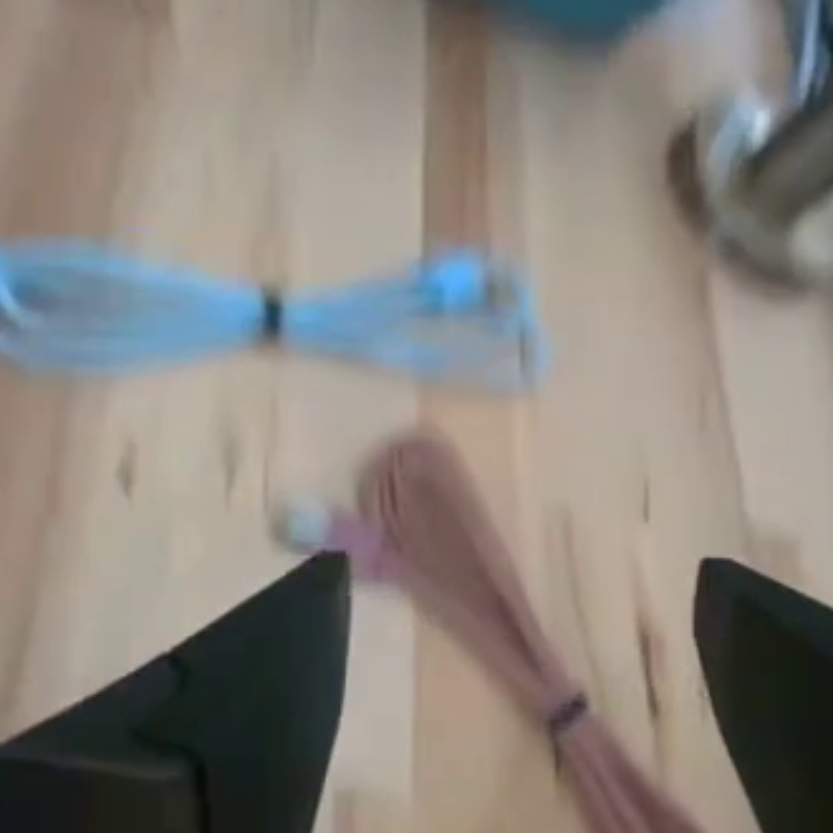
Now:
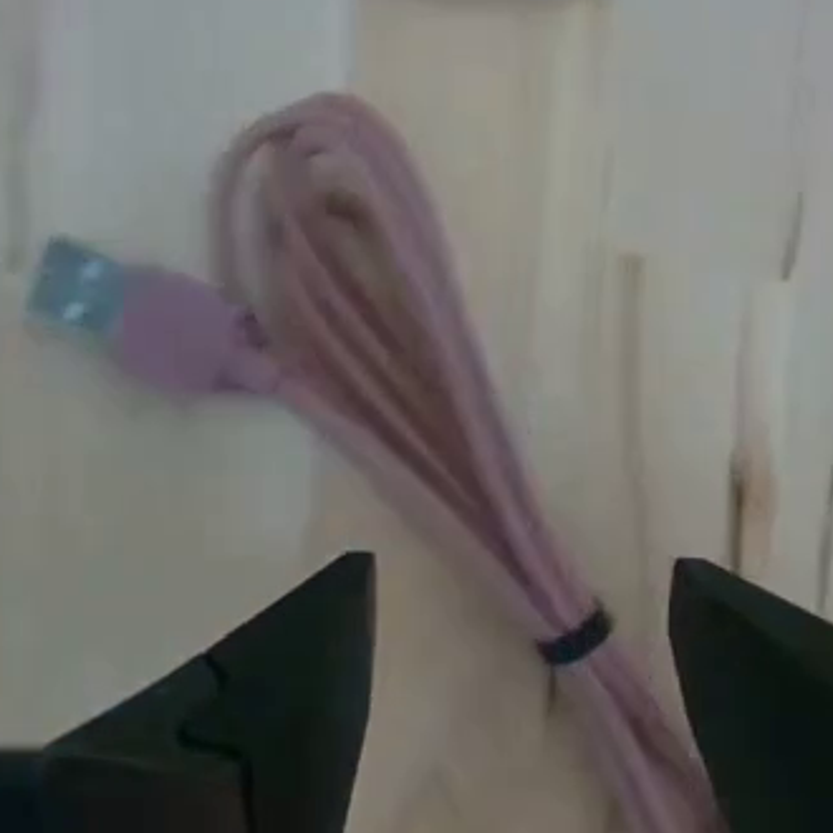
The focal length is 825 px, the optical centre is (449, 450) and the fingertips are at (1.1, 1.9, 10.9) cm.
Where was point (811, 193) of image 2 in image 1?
[651, 477]
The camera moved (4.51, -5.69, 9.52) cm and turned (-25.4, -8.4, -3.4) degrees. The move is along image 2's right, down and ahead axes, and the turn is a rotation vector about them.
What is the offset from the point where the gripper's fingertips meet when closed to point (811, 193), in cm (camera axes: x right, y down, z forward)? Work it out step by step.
Same point in image 1: (651, 477)
Lens distortion: small
Without the rotation = (651, 477) rotated by (25.4, 8.4, 3.4) degrees = (821, 100)
Shift in y = 100 - 193 = -93 px
Pixels from centre = 100 - 450 = -350 px
Depth = (focal length * move down - pixels from centre * move ahead) / shift = (825 * (-5.69) - (-350) * 9.52) / (-93) = (-4694.25 - (-3332)) / (-93) = -1362.25 / (-93) = 14.6 cm
Right of the camera = (x - centre x) * depth / focal length = (811 - 449) * 14.6 / 825 = 6.4 cm
Down from the camera = (y - centre y) * depth / focal length = (193 - 450) * 14.6 / 825 = -4.5 cm
From the fingertips = (right, down, depth) - fingertips = (6.4, -4.5, 14.6) - (1.1, 1.9, 10.9) = (5.3, -6.4, 3.7) cm
Between the fingers? no
